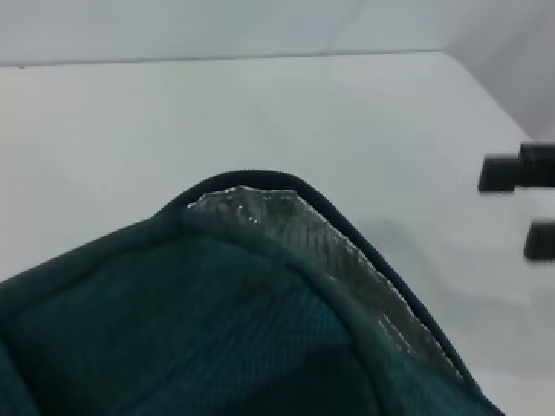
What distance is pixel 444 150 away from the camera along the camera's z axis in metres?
0.769

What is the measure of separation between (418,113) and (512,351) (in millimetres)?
239

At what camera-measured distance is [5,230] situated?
0.440 m

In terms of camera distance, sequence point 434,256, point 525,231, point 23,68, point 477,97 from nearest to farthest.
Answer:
point 23,68, point 434,256, point 525,231, point 477,97

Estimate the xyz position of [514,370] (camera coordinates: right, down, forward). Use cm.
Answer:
(15.2, 10.5, 60.9)

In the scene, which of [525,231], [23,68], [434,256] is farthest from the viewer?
[525,231]

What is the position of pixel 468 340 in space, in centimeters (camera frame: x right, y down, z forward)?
(12.2, 8.5, 60.3)

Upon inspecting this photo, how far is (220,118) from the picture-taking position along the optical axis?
0.613m

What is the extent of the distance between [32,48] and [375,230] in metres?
0.252

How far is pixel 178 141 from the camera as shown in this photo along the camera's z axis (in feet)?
1.866

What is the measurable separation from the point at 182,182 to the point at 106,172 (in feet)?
0.168

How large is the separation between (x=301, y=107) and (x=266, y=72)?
0.037 m

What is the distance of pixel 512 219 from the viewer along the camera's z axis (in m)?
0.756

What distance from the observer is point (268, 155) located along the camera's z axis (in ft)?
2.022

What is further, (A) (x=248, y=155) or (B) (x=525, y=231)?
(B) (x=525, y=231)

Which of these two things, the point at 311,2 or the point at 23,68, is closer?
the point at 23,68

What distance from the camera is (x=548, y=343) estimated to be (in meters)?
0.657

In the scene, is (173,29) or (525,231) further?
(525,231)

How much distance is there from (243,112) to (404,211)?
13.6 centimetres

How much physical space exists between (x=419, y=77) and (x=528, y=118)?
49.1cm

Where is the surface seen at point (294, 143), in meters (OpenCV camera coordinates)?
(0.012, -0.045, 0.644)

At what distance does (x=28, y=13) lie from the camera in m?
0.497

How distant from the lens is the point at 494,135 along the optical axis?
84.6 centimetres
